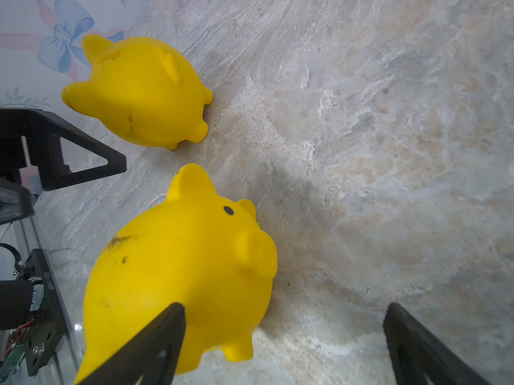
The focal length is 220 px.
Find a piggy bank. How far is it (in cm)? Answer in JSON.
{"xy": [194, 254], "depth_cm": 10.7}
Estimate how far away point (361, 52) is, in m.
0.201
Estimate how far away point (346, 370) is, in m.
0.141
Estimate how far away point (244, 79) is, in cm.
26.5
